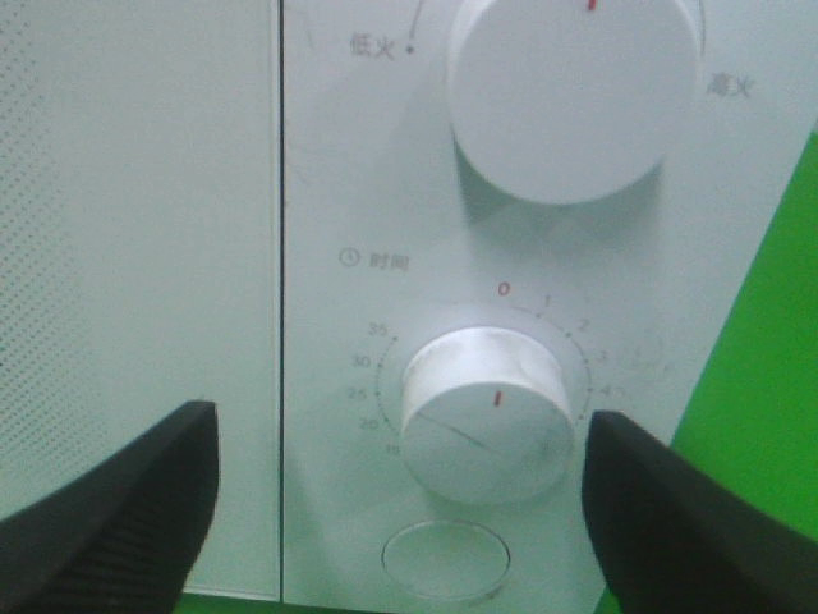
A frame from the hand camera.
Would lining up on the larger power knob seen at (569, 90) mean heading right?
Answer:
Yes
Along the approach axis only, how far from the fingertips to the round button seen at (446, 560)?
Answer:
3.7 centimetres
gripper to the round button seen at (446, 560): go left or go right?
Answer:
Right
